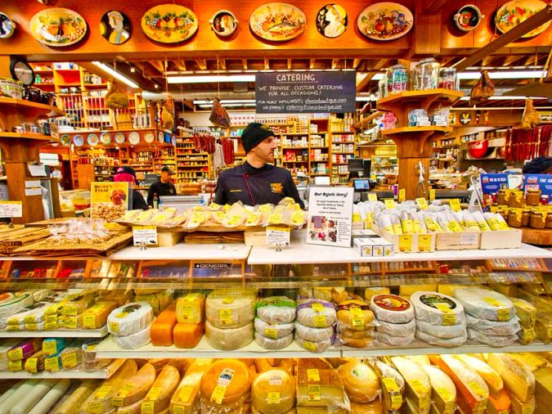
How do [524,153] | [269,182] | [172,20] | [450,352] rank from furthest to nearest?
[524,153] > [172,20] > [269,182] > [450,352]

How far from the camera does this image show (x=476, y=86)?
144 inches

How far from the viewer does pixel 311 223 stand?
1623 mm

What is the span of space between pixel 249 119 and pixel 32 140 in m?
8.12

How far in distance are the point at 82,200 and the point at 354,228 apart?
4.62 metres

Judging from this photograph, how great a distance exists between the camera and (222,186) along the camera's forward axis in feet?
8.71

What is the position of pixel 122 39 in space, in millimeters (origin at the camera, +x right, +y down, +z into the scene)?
(-1767, -1923, 3229)

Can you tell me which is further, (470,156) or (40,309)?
(470,156)

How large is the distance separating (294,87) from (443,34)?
1955mm

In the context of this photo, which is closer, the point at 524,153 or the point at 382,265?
the point at 382,265

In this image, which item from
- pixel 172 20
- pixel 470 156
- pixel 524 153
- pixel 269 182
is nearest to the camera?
pixel 269 182

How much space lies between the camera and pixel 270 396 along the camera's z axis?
4.55ft

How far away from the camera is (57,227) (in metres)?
1.63

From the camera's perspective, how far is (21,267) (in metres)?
1.53

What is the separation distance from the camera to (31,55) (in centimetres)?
332

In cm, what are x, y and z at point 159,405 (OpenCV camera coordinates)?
(-59, 99, 142)

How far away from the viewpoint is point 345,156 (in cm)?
969

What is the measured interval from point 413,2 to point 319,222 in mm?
3100

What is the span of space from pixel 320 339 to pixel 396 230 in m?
0.68

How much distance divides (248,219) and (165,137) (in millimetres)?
7007

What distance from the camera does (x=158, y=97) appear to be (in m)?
7.61

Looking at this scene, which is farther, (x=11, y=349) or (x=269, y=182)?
(x=269, y=182)

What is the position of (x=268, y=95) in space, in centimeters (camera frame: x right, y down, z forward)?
(-11, -170, 426)
